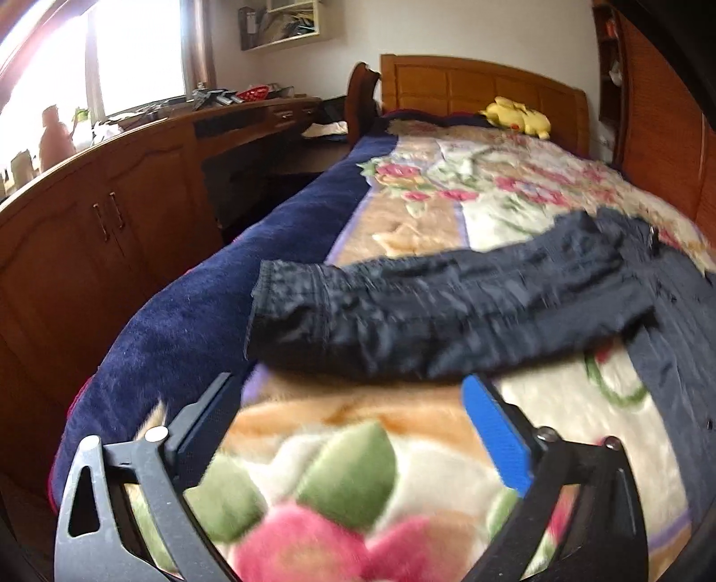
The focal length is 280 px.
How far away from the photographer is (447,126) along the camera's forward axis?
1.15 m

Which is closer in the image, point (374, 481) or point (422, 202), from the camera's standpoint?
point (374, 481)

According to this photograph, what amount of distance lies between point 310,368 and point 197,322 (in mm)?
90

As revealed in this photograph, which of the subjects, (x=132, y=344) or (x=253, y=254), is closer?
(x=132, y=344)

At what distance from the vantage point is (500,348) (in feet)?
0.54

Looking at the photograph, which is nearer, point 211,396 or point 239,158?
point 211,396

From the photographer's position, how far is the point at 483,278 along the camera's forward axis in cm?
21.4

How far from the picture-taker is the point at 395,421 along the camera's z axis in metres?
0.14

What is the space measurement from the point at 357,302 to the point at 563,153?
153.3 centimetres

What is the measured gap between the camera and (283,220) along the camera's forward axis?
34.9cm

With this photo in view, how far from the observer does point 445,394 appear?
0.503ft

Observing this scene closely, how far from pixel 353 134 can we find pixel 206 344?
102.9 cm

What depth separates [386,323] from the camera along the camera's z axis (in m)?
0.17

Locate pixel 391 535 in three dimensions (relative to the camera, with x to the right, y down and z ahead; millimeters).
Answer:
(19, 107, 92)

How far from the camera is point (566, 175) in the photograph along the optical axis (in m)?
0.68

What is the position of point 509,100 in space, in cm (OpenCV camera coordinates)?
(93.2, -118.6, 108.4)

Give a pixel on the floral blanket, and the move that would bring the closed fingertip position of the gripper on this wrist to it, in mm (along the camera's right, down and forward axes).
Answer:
[340,483], offset (-5, 54, -16)

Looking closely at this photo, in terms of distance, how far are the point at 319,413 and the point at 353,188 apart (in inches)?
15.85
